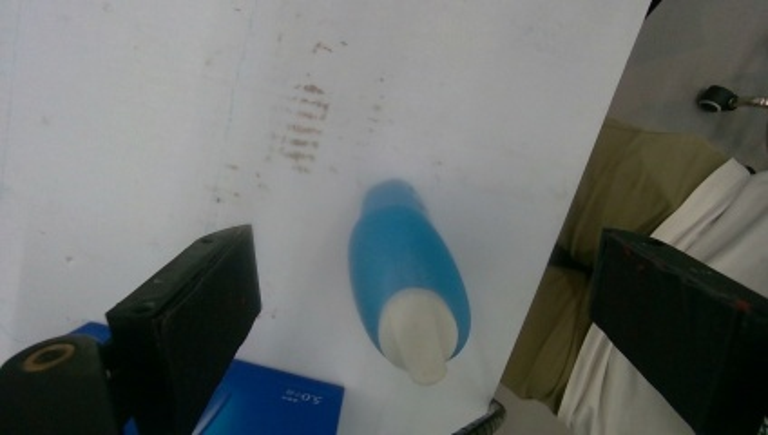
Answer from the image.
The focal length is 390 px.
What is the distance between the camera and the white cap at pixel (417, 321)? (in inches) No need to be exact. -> Close to 6in.
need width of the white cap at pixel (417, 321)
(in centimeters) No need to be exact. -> Around 3cm, I'd say.
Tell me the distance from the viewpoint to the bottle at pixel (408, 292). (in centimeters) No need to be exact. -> Its depth is about 17cm.
